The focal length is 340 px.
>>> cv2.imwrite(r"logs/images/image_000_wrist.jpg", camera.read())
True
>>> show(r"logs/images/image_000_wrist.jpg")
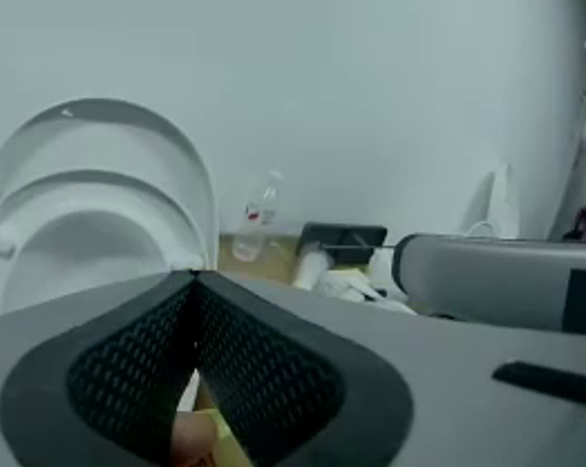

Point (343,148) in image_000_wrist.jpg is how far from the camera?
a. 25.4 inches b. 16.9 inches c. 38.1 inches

c. 38.1 inches

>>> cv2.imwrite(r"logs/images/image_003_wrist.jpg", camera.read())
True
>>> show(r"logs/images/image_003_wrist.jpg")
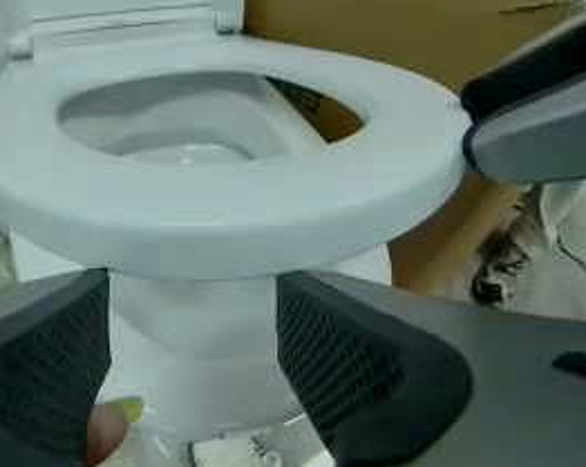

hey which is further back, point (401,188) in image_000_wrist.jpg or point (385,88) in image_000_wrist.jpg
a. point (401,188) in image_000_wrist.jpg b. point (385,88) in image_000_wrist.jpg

a. point (401,188) in image_000_wrist.jpg

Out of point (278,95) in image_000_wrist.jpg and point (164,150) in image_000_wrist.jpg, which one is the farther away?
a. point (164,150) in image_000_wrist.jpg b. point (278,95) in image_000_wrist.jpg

b. point (278,95) in image_000_wrist.jpg

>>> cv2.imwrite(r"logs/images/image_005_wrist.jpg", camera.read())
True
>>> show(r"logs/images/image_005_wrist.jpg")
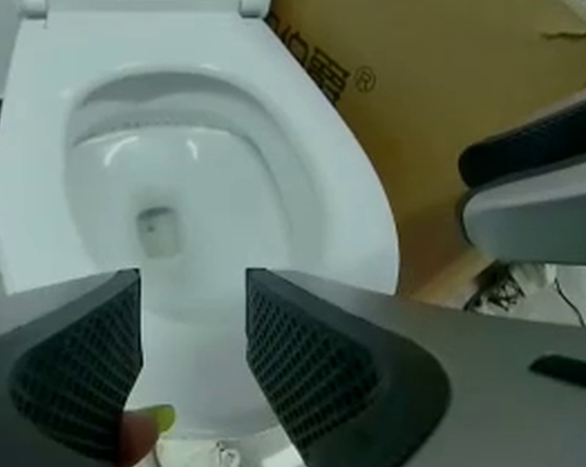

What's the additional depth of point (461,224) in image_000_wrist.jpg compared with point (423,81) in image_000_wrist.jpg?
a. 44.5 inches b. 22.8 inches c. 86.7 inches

b. 22.8 inches

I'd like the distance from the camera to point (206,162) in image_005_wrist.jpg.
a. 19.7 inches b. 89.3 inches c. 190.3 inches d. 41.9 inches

a. 19.7 inches

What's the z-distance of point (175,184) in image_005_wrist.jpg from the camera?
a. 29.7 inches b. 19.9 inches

b. 19.9 inches

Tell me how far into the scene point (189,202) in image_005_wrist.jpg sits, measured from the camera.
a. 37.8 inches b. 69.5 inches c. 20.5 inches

c. 20.5 inches

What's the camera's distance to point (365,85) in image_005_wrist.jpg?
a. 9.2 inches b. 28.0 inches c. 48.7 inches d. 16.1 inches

d. 16.1 inches

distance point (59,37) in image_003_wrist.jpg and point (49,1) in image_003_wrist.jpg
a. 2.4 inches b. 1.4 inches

a. 2.4 inches

